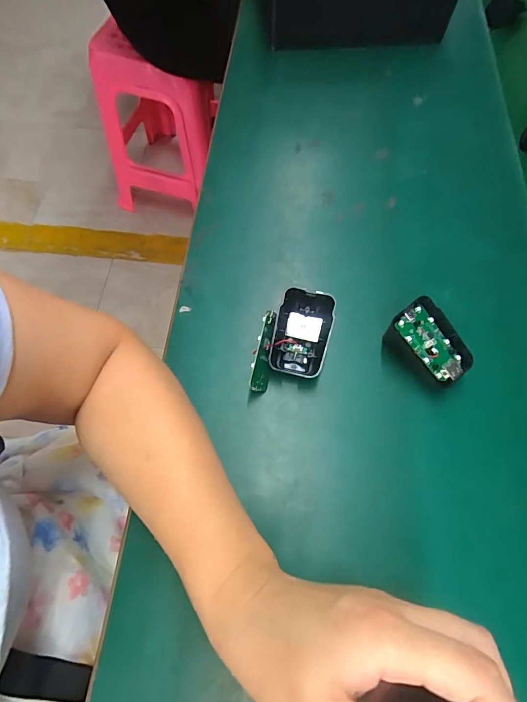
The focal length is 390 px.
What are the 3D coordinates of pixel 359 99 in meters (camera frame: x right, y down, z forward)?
(0.125, -0.327, 0.503)

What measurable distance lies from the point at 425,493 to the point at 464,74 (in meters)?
0.518

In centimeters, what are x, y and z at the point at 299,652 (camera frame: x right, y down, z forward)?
(1.5, 12.3, 15.8)

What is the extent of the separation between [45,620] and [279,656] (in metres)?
0.213

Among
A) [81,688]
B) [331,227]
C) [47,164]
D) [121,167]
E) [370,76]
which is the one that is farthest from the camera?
[47,164]

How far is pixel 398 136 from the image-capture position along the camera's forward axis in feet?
1.539

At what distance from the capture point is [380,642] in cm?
15.5

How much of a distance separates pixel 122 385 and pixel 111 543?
0.672 feet

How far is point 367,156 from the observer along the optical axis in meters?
0.444

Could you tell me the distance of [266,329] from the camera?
1.004 feet

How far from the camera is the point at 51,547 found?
0.307 m

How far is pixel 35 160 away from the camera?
4.756 feet

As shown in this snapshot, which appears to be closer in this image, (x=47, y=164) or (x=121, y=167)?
(x=121, y=167)

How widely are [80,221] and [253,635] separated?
63.15 inches

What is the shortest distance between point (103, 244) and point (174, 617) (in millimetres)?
1282

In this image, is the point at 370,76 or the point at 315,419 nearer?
the point at 315,419

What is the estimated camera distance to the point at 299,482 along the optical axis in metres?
0.290

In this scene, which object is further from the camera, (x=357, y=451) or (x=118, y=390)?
(x=357, y=451)

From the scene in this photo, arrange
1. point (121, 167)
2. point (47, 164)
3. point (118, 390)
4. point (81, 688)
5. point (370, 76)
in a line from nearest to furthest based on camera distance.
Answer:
point (118, 390), point (81, 688), point (370, 76), point (121, 167), point (47, 164)

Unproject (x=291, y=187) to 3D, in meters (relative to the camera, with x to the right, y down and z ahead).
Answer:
(0.030, -0.176, 0.415)

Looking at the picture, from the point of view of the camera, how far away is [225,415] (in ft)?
1.031

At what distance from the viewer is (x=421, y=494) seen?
0.294 m

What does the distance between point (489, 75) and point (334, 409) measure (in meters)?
0.480
